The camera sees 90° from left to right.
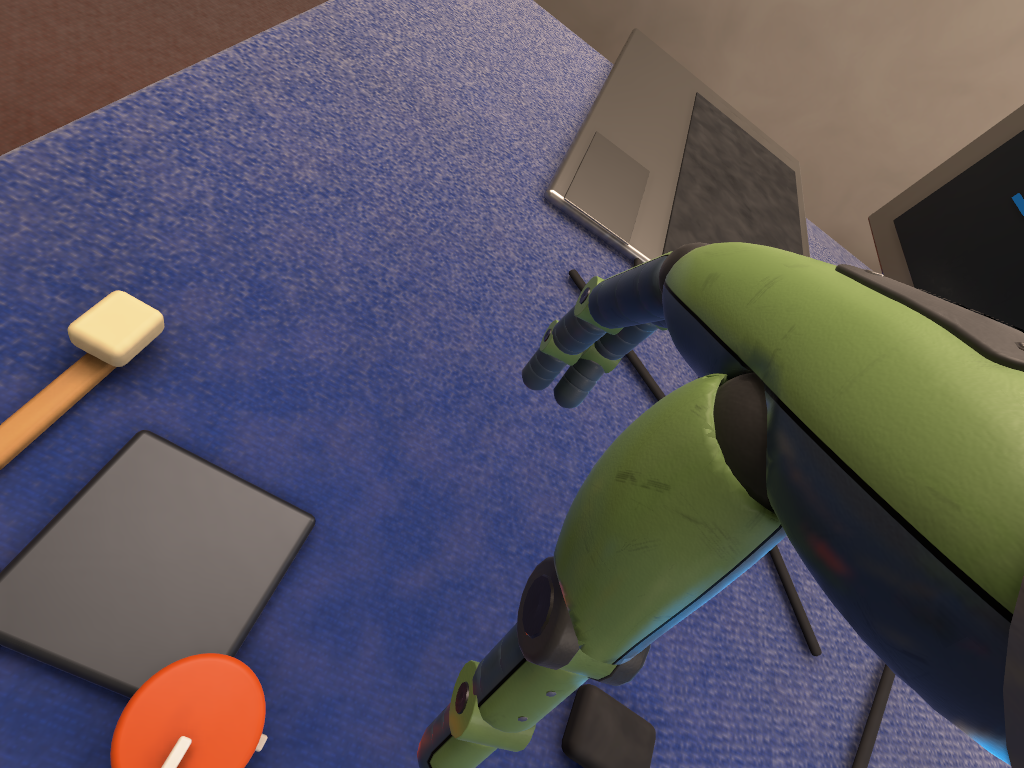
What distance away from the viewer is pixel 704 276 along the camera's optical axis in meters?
0.101

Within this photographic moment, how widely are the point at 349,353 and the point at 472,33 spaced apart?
0.666 metres

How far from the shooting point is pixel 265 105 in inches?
21.36

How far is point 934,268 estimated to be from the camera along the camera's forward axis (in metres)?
1.028

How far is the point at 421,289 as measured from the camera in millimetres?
523

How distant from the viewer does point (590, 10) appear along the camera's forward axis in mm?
2386

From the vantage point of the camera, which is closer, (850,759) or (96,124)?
(96,124)

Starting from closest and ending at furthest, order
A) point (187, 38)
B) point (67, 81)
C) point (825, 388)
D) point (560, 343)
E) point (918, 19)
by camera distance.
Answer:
point (825, 388)
point (560, 343)
point (67, 81)
point (187, 38)
point (918, 19)

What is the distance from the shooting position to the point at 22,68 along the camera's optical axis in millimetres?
1249

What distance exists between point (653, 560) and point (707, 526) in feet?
0.036

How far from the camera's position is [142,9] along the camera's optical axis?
1.519m

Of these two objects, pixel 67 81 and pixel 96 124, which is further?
pixel 67 81

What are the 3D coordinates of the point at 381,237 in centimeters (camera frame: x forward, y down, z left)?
(53.1, -15.1, 13.5)

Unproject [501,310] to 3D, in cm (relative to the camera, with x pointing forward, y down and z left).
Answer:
(56.2, -8.0, 1.1)

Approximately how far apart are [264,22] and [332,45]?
1.497 meters

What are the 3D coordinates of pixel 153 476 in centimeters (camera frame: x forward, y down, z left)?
(32.7, 5.9, 22.8)

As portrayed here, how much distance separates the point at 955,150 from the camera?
7.708 ft

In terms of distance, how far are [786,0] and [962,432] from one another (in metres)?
2.869

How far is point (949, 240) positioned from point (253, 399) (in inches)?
50.65

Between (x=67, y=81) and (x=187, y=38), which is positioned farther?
(x=187, y=38)

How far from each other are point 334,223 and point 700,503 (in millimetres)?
511

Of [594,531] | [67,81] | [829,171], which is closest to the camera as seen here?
[594,531]

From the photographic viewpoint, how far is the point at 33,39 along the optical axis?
130.1 centimetres
